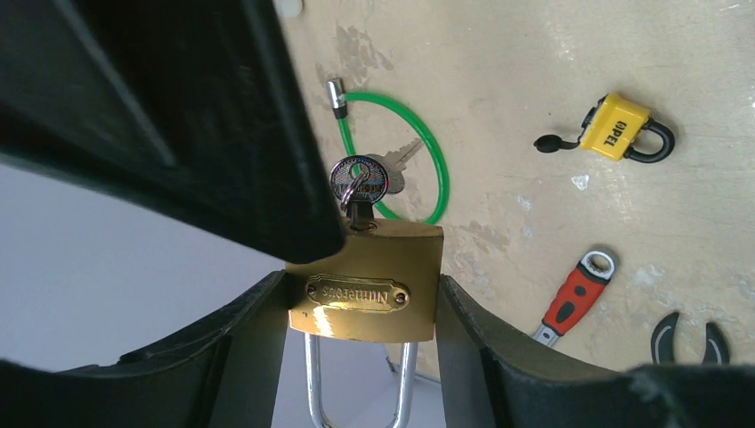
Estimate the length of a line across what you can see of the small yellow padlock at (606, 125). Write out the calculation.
True size ≈ 4.9 cm
Endpoints: (603, 154), (610, 93)
Size in pixels = √((610 - 603)² + (154 - 93)²) = 61 px
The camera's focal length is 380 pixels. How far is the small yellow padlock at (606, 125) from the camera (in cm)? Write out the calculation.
Depth = focal length · true size / size in pixels = 380 · 4.9 / 61 = 30.5 cm
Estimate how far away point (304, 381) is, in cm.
77.2
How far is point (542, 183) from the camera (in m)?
0.403
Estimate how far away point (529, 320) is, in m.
0.498
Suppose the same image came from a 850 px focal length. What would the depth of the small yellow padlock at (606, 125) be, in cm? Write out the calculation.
Depth = focal length · true size / size in pixels = 850 · 4.9 / 61 = 68.3 cm
